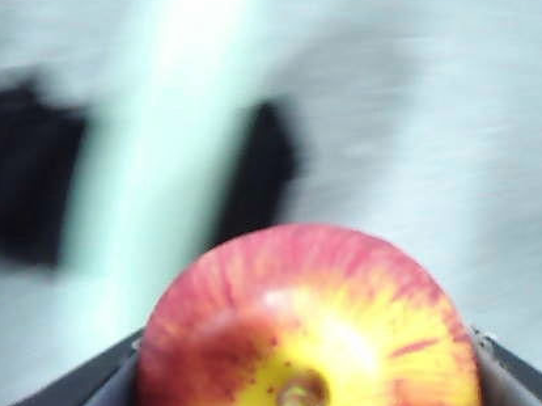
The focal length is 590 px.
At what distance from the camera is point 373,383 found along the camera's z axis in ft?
0.321

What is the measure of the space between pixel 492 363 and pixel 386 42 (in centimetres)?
33.1

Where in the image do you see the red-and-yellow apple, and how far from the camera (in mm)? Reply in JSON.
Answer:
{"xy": [309, 381], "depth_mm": 99}

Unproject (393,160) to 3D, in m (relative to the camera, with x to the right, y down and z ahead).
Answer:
(0.078, -0.027, 0.373)

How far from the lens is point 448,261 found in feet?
1.118

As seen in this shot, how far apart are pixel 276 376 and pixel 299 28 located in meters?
0.363

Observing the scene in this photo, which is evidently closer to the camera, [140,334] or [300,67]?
[140,334]

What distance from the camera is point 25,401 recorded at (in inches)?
3.73

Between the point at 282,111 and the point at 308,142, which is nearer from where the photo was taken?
the point at 282,111

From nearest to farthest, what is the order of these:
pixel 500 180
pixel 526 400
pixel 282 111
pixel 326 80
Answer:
pixel 526 400 < pixel 282 111 < pixel 500 180 < pixel 326 80

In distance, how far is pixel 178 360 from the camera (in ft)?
0.342

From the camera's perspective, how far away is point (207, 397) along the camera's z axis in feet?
0.330

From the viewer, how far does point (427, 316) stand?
103 millimetres

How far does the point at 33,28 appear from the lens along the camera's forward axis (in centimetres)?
47.9

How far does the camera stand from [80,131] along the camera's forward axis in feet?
1.352

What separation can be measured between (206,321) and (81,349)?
29.5 centimetres

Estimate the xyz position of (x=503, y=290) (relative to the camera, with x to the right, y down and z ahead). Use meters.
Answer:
(0.133, 0.050, 0.327)
